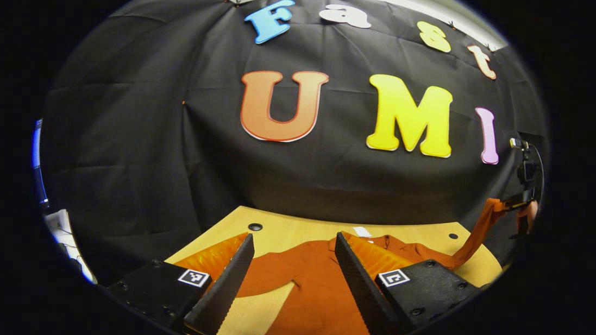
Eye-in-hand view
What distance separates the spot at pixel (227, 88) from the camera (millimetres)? 644
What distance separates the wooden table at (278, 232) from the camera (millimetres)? 575
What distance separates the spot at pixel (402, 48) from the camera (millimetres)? 475
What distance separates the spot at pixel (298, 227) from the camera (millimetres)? 613
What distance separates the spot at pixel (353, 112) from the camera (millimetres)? 578
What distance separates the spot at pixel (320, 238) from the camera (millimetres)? 545
